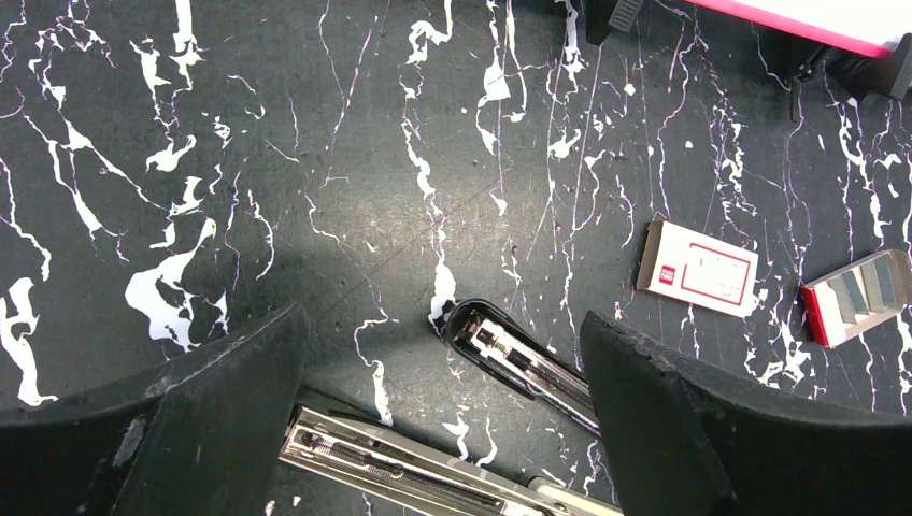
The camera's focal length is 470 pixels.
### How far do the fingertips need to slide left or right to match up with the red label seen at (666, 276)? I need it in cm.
Right by 12.1 cm.

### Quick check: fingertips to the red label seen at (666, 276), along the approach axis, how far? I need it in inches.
About 2.9 in.

